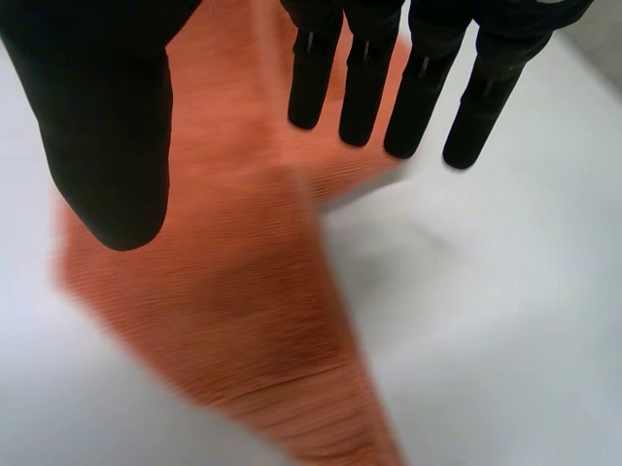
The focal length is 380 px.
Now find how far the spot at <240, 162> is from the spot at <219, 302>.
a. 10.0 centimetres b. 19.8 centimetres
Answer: a.
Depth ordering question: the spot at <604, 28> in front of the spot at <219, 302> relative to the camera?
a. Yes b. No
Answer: b.
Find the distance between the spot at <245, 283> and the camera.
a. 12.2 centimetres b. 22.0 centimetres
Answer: b.
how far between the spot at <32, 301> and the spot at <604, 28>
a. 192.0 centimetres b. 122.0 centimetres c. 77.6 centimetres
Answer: c.
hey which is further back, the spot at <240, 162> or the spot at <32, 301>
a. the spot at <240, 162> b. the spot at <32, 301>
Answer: a.
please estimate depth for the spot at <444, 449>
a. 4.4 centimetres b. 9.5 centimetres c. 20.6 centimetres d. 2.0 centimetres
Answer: c.
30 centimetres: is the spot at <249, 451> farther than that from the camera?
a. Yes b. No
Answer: b.
